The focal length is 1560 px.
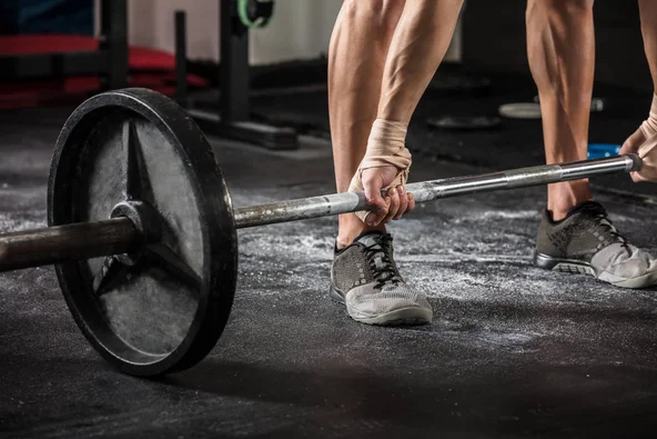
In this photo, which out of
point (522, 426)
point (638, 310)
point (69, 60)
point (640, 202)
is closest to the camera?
point (522, 426)

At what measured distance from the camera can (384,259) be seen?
282 cm

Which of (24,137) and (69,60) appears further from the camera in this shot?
(69,60)

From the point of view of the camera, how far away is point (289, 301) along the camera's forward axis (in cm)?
287

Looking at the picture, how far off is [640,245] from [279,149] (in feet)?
7.09

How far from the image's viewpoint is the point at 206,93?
23.7 ft

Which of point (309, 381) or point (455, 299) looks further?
point (455, 299)

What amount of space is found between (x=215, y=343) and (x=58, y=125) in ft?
12.6

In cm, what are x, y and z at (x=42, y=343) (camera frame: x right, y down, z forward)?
(-46, 20, 250)

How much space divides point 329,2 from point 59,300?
16.9 ft

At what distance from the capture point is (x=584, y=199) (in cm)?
320

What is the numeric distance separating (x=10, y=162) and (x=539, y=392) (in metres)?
3.06

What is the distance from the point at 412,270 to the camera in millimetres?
3181

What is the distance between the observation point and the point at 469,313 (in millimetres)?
2767

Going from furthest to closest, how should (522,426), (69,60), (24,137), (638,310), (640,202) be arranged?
(69,60) → (24,137) → (640,202) → (638,310) → (522,426)

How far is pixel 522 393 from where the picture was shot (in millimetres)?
2204

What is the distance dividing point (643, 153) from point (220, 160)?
231 cm

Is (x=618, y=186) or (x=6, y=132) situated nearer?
(x=618, y=186)

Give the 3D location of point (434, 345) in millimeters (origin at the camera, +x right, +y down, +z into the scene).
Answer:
(171, 203, 2524)

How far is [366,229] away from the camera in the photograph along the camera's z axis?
9.36 feet

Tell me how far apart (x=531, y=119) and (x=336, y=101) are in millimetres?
3250

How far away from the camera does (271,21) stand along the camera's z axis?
764cm

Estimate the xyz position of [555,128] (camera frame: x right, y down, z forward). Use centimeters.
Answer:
(46, -19, 318)
